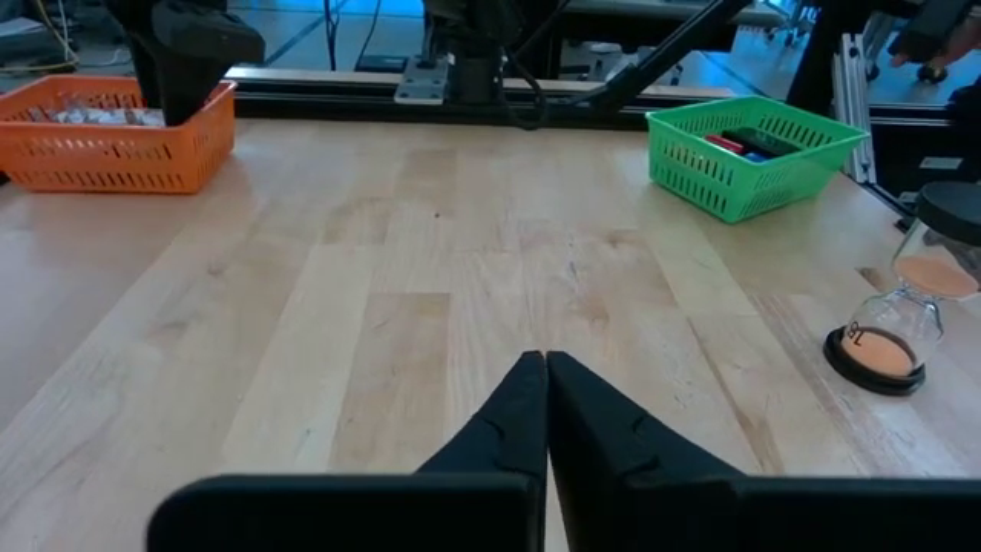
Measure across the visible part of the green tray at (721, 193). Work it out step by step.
Actual span ≈ 17.3 cm
Opposite edges: (650, 174), (870, 137)
Apparent span = √((870 − 650)² + (174 − 137)²) = 223 px
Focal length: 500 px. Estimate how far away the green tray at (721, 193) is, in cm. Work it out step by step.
Distance from the camera = focal length × actual span / apparent span = 500 × 17.3 / 223 = 38.8 cm
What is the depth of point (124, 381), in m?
0.235
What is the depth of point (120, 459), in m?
0.202
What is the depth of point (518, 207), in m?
0.390
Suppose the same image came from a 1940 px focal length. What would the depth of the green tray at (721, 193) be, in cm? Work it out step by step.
Distance from the camera = focal length × actual span / apparent span = 1940 × 17.3 / 223 = 150.5 cm
